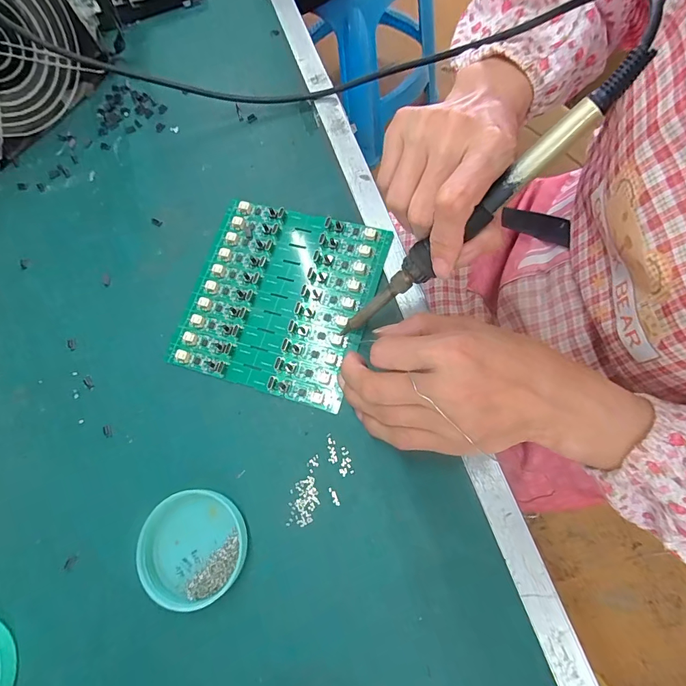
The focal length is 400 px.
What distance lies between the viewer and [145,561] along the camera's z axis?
240 millimetres

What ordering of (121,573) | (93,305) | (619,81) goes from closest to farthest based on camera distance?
(619,81), (121,573), (93,305)

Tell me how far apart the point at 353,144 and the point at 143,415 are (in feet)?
0.870

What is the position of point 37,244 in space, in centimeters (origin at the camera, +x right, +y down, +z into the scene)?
(-26.1, -8.4, 33.8)

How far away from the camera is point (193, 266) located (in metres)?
0.314

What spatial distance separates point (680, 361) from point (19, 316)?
1.547 ft

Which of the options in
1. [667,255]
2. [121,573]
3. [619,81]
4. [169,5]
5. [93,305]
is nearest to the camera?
[619,81]

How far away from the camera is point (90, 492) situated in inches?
10.62

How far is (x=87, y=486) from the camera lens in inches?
10.67

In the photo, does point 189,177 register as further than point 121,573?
Yes

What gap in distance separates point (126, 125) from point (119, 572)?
0.369 metres

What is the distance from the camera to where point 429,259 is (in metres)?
0.227

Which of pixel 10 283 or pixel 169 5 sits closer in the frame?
pixel 10 283

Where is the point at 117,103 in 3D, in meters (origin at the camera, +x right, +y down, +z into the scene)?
(-0.213, -0.227, 0.375)

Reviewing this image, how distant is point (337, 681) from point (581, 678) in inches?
5.11

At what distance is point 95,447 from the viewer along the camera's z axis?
278mm

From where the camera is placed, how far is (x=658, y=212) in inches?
8.94

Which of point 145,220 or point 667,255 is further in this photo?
point 145,220

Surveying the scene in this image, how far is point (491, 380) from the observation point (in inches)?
8.44

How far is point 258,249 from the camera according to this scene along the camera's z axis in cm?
30.7

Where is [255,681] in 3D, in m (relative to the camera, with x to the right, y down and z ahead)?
(-0.050, 0.194, 0.227)

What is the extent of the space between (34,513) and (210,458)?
127 millimetres

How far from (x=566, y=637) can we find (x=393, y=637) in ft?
0.304
